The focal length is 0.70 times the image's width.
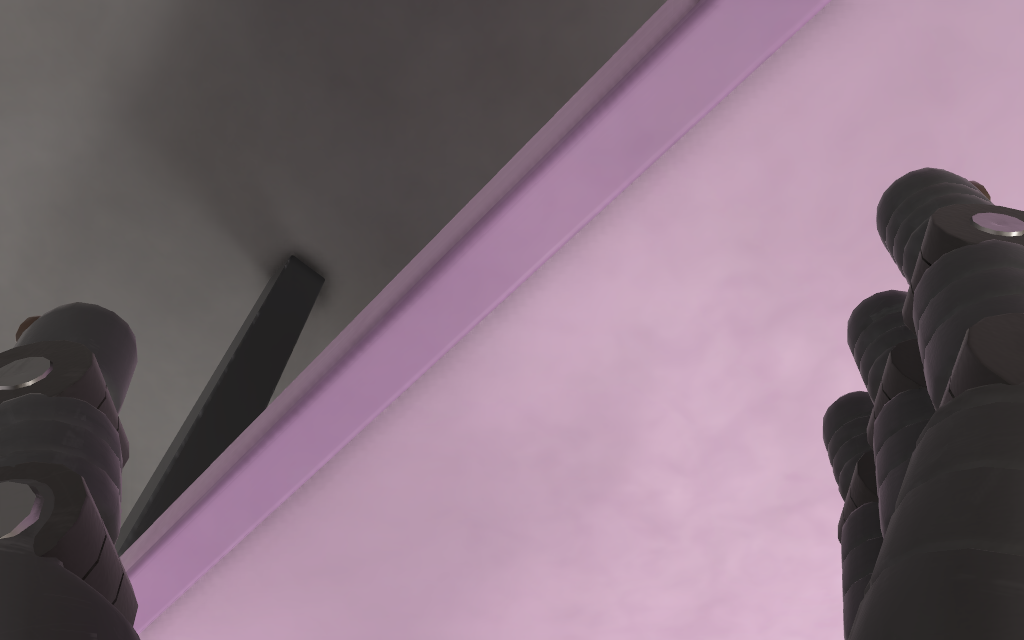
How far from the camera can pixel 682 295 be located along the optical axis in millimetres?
307

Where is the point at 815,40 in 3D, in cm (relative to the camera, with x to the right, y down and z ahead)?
(10.6, -9.8, 25.4)

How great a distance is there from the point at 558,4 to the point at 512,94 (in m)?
0.138

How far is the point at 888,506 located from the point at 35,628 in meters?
0.099

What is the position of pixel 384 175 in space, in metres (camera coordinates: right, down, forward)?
(-0.199, -0.226, 1.136)

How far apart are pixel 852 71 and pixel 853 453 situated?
0.180m

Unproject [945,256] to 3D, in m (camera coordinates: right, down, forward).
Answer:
(0.057, -0.008, 0.095)

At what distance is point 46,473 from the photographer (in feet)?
0.297

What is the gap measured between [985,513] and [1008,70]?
0.886 feet

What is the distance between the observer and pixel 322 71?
105.4 cm

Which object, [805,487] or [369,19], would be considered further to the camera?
[369,19]

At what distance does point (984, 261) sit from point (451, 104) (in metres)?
1.049

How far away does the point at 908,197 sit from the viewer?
0.114 meters

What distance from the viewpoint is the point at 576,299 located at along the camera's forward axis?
0.308 metres

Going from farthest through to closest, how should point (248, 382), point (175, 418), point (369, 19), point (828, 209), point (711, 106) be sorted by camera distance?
point (175, 418)
point (369, 19)
point (248, 382)
point (828, 209)
point (711, 106)

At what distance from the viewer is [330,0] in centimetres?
100.4

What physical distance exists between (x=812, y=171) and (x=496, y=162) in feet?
2.882

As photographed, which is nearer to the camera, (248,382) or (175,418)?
(248,382)

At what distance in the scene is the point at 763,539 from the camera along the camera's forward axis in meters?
0.385

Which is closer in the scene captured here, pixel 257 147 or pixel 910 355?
pixel 910 355

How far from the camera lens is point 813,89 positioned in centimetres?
26.3

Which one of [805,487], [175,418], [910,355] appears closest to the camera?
[910,355]

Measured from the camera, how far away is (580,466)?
358 mm
